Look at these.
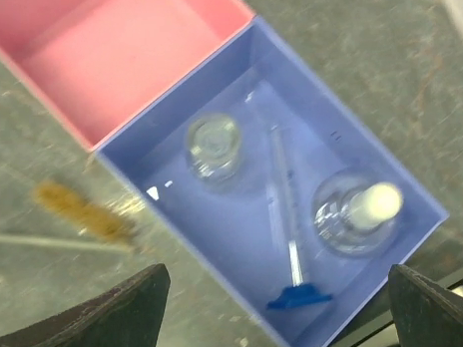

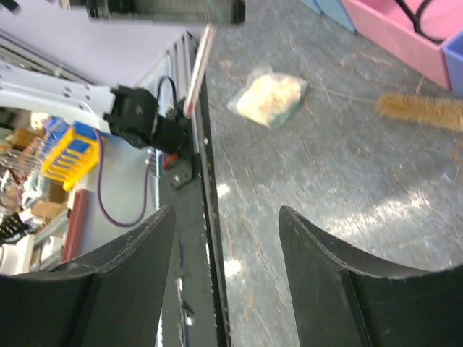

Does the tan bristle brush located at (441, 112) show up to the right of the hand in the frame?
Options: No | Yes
Yes

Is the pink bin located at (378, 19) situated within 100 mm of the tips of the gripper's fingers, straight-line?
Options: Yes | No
No

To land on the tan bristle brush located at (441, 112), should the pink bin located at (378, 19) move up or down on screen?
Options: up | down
down

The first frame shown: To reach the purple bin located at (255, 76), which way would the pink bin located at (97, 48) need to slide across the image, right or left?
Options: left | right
right

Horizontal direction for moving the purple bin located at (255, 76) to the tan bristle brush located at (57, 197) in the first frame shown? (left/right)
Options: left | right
left

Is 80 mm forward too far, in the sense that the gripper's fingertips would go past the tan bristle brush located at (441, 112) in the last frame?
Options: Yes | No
No

